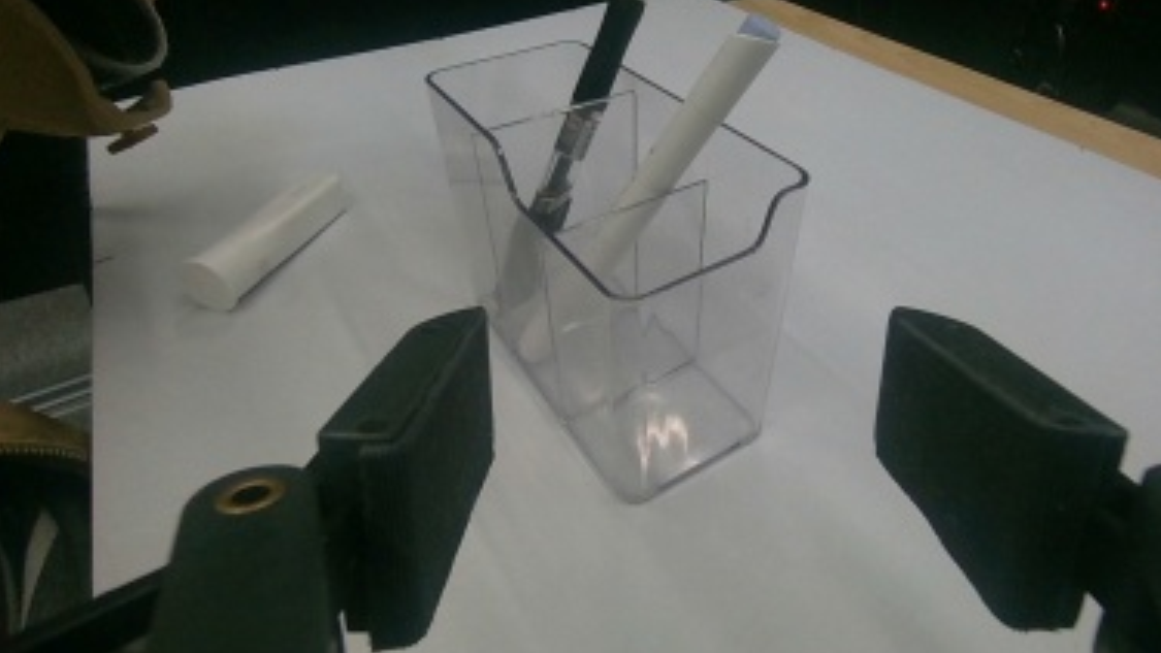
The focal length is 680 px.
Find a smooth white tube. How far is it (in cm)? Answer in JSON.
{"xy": [227, 270], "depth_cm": 28.5}
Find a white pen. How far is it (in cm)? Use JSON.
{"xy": [750, 44], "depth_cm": 17.6}
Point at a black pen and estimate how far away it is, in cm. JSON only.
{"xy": [623, 13], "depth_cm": 21.8}
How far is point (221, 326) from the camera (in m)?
0.29
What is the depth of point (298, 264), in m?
0.32
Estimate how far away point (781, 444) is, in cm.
23.5
